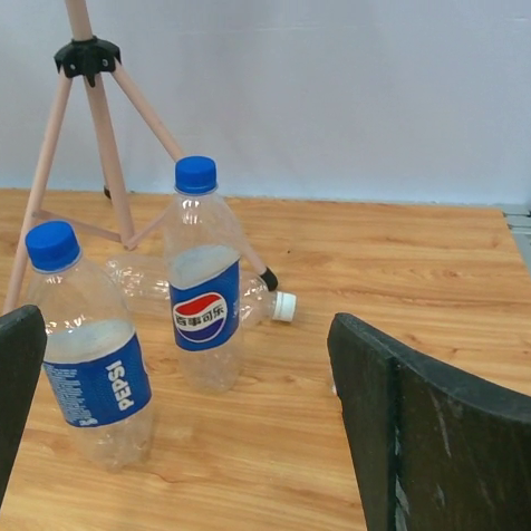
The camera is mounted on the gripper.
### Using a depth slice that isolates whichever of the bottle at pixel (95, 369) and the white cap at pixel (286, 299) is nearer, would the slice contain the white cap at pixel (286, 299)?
no

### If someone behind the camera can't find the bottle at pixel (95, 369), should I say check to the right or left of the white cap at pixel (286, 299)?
left

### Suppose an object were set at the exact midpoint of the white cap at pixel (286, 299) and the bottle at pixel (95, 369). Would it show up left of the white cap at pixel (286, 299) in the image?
yes

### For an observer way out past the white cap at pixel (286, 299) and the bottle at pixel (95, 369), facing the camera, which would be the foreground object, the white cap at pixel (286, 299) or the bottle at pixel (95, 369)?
the white cap

